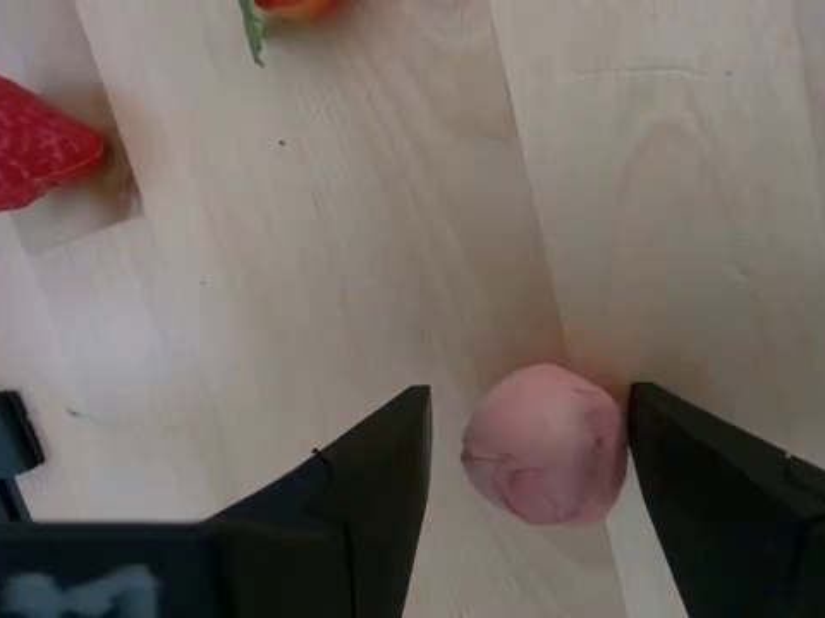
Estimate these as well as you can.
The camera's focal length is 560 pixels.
Tell the distance of the fingers tips to the pale pink fruit. (Unit: meters) approx. 0.014 meters
